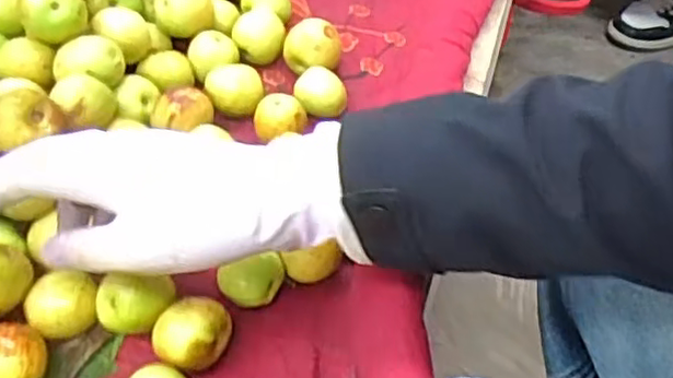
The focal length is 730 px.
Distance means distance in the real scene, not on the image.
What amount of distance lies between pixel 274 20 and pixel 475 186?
0.957ft

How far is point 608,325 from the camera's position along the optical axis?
1.259ft

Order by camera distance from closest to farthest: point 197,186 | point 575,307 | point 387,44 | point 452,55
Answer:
point 197,186, point 575,307, point 452,55, point 387,44

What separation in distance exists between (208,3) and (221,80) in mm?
78

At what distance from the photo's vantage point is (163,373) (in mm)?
385

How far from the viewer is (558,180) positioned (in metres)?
0.296

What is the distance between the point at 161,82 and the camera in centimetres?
52.5

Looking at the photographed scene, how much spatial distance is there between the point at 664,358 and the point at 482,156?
0.529 ft

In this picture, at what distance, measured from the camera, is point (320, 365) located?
0.405m

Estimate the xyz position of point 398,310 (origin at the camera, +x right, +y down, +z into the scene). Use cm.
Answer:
(3.3, 6.3, 37.6)

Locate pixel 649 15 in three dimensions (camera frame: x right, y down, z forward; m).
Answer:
(0.530, -0.295, 1.163)

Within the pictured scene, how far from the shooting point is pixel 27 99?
43.1 centimetres

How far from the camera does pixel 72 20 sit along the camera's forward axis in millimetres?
478

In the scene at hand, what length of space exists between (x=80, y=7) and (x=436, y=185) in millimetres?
288

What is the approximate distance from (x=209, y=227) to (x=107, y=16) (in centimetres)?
23.2

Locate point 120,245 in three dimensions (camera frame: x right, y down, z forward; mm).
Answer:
(-95, 25, 346)

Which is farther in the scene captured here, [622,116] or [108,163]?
[108,163]

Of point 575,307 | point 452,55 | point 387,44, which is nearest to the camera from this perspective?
point 575,307

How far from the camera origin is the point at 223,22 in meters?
0.564

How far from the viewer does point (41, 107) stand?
435 millimetres

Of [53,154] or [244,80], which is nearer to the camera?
[53,154]

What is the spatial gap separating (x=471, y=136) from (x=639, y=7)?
103.8 centimetres

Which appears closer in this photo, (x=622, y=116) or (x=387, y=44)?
(x=622, y=116)
